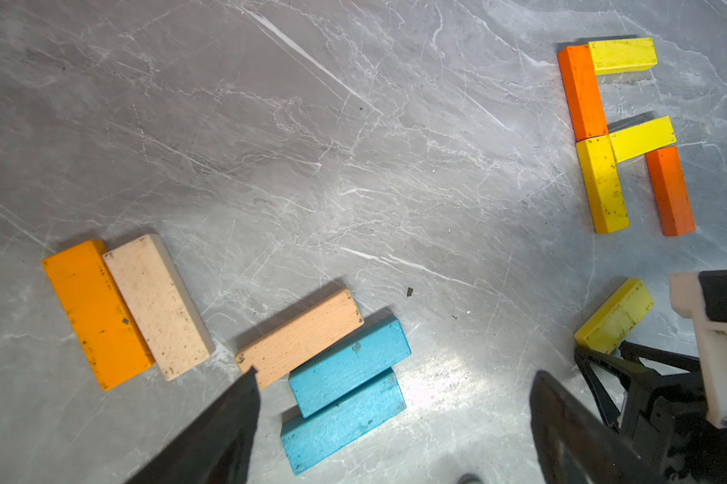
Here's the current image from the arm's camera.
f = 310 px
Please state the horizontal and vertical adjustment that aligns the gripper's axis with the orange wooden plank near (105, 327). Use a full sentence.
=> In the end effector's frame, pointing the fingers straight at the orange wooden plank near (105, 327) calls for a shift of 18.7 centimetres left and 6.1 centimetres down.
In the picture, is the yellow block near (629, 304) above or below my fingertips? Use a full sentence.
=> The yellow block near (629, 304) appears above the fingertips in the picture.
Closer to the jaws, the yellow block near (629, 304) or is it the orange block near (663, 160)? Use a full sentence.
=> Of the yellow block near (629, 304) and the orange block near (663, 160), the one the claw is nearest to is the yellow block.
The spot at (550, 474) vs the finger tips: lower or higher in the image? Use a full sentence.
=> In the image, the spot at (550, 474) appears lower than the finger tips.
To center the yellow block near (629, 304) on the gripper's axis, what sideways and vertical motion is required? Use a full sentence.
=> Aligning the claw with the yellow block near (629, 304) in the gripper's frame takes 22.9 centimetres right and 12.3 centimetres down.
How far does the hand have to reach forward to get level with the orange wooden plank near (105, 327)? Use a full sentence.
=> Along where the gripper points, the separation between its tips and the orange wooden plank near (105, 327) is 8.3 centimetres.
